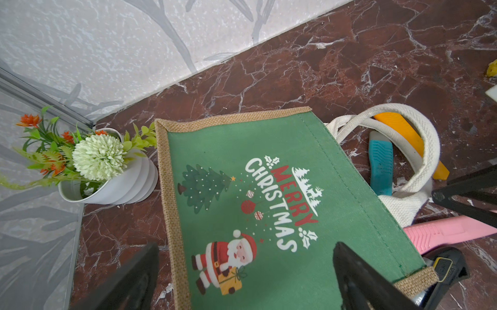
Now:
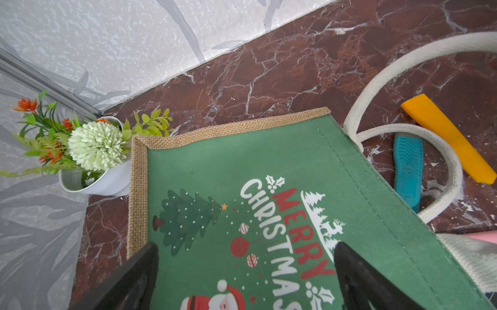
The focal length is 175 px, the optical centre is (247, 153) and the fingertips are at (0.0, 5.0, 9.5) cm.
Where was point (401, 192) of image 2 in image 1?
[376, 188]
